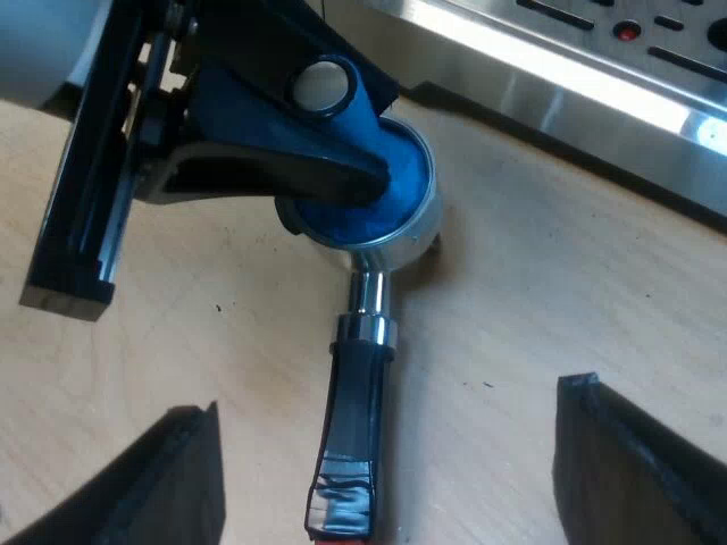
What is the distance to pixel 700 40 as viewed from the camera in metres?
0.27

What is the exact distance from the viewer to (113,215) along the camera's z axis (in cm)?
17.8

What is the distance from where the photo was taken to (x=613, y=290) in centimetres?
29.0

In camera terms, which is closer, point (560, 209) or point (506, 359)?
point (506, 359)

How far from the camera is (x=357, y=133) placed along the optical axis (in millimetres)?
222

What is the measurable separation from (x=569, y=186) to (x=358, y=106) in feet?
0.45

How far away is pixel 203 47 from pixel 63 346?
176mm

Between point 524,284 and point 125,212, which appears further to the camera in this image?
point 524,284

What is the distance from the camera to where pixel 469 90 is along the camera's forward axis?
0.31 metres

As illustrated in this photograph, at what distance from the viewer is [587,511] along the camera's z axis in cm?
10.5

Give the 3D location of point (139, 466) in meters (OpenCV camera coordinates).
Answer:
(-0.030, 0.023, 0.088)

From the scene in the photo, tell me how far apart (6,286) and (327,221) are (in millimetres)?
198

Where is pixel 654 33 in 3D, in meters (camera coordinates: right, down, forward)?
(0.111, -0.099, 0.276)

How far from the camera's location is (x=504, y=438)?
27.1cm

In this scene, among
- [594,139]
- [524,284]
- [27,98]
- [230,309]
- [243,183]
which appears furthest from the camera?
[230,309]

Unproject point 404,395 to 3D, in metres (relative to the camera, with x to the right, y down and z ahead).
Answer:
(0.013, 0.046, 0.286)

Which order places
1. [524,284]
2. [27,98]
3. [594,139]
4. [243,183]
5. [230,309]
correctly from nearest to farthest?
[27,98] → [243,183] → [594,139] → [524,284] → [230,309]

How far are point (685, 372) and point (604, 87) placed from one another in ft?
0.38

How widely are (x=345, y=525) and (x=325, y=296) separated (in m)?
0.11

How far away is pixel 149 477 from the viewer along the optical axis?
0.09 m

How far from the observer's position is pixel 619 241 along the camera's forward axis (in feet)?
0.98

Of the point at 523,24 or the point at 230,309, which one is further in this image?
the point at 230,309
